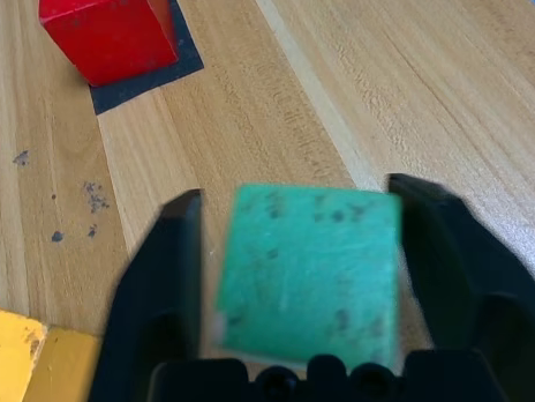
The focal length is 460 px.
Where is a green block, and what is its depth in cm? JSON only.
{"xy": [311, 268], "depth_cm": 9.9}
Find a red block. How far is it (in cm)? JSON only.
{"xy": [106, 1], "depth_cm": 15.7}
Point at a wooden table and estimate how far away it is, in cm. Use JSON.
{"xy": [391, 51], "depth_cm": 16.9}
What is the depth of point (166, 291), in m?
0.086
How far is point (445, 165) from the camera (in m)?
0.145
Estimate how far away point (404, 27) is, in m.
0.173
